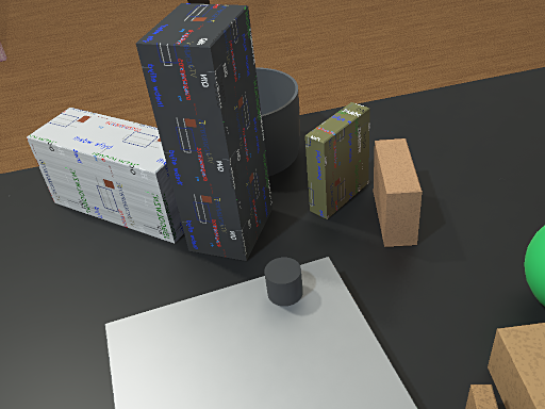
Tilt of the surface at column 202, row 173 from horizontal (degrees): 90°
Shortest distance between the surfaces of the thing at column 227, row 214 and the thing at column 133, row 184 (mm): 6 mm
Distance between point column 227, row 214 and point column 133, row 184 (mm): 80 mm
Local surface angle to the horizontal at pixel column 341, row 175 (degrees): 90°
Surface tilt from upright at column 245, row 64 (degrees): 0°
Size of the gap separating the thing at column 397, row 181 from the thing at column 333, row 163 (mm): 10 mm
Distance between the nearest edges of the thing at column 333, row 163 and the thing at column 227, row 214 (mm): 31 mm
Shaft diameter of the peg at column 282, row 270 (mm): 23 mm
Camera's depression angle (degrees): 39°
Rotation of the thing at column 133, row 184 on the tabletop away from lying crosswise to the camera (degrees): 29°
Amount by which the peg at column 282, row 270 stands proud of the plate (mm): 20 mm
